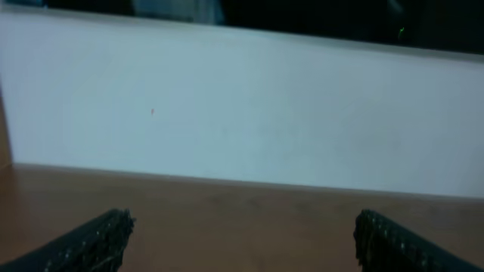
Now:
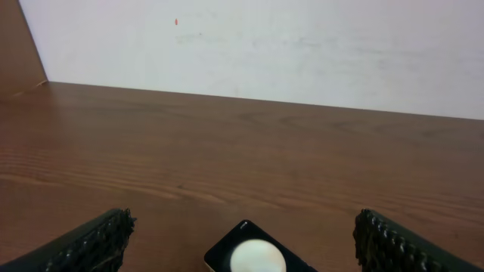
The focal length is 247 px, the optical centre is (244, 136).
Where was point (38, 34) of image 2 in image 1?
[15, 119]
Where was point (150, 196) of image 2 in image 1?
out of view
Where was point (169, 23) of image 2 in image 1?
[146, 112]
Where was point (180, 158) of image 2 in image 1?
[147, 249]
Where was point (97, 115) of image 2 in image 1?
[63, 201]
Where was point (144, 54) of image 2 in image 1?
[120, 138]
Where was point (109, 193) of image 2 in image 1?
out of view
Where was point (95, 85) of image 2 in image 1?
[65, 167]
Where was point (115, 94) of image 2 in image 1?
[85, 177]
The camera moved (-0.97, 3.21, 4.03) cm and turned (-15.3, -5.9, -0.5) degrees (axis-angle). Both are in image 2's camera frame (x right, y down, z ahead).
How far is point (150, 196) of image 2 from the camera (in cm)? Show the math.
Match in image 1: out of view, so can't triangulate
Estimated depth: about 32.2 cm
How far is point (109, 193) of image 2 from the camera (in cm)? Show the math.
Match in image 1: out of view, so can't triangulate
Estimated depth: about 32.1 cm
